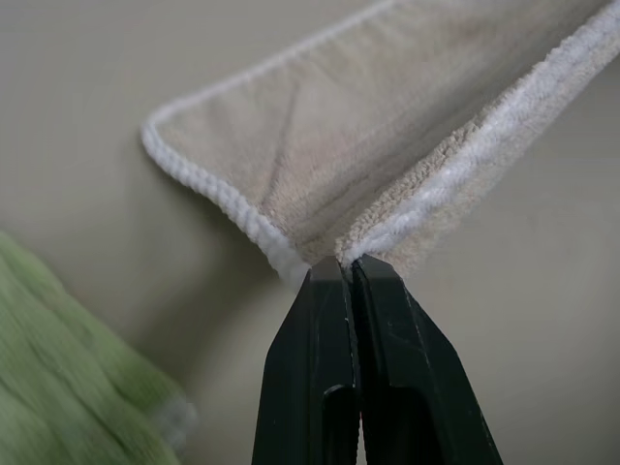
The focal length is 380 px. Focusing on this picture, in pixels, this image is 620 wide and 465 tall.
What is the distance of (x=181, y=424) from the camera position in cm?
14.8

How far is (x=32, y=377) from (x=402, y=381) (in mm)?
136

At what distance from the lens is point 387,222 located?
0.098 meters

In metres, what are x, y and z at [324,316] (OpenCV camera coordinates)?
(0.003, 0.015, 0.070)

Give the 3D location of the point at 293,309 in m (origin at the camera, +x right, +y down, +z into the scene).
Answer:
(-0.003, 0.014, 0.075)

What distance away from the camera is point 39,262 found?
163 millimetres

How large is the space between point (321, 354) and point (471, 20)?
0.289 meters

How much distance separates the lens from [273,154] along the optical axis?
0.661 ft

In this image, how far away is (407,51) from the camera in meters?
0.255

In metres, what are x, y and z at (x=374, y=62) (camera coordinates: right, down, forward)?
(0.042, -0.115, 0.249)

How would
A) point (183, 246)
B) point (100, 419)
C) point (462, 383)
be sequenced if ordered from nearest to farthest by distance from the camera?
point (462, 383)
point (100, 419)
point (183, 246)

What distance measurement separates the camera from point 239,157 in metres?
0.202

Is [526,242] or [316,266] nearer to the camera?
[316,266]

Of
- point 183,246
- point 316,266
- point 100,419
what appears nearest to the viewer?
point 316,266

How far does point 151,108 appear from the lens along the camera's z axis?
0.229 metres

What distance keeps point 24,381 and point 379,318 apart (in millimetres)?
133

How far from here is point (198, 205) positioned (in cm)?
19.7

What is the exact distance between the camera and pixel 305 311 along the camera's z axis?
73mm

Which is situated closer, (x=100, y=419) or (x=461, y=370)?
(x=461, y=370)

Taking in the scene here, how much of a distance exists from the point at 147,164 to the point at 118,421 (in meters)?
0.132
